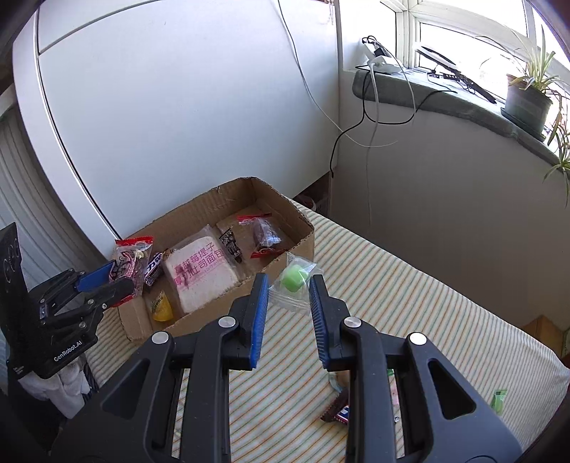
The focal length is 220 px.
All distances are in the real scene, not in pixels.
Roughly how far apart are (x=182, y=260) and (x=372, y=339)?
0.256 meters

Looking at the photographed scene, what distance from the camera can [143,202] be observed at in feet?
0.967

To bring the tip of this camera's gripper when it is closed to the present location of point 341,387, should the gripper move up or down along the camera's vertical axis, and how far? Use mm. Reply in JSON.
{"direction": "down", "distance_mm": 130}

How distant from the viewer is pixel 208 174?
14.59 inches

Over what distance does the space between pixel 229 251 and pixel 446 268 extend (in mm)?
625

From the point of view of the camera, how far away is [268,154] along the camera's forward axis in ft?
1.494

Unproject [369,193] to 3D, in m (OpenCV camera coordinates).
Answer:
(0.251, -0.096, 0.626)

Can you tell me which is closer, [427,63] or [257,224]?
[257,224]

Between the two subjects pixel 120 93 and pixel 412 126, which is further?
pixel 412 126

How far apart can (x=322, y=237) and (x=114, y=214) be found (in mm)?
325

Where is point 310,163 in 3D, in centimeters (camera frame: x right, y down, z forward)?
(6.7, -17.0, 58.5)

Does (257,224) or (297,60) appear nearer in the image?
(257,224)

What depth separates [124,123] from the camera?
21.5 centimetres

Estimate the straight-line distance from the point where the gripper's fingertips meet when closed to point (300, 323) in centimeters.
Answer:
13.3

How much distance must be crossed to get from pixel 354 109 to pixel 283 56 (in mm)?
255

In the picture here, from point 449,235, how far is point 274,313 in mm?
528

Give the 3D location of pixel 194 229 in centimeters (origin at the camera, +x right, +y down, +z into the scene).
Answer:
(-14.9, 0.7, 33.6)

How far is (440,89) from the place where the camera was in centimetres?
33.3

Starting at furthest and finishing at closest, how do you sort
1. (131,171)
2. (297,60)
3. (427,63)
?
1. (427,63)
2. (297,60)
3. (131,171)

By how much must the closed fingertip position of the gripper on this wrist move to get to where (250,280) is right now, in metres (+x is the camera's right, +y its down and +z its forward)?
(-0.037, 0.019, 0.087)

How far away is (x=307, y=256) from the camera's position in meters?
0.270

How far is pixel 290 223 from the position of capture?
30.7 cm

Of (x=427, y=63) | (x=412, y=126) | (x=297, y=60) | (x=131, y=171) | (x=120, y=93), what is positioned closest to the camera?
(x=120, y=93)

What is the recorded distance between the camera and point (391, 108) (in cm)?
43.3

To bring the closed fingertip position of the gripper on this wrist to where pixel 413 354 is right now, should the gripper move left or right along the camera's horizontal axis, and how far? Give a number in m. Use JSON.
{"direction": "right", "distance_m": 0.040}

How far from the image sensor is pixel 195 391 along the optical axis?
41 millimetres

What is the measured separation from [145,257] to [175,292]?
0.241ft
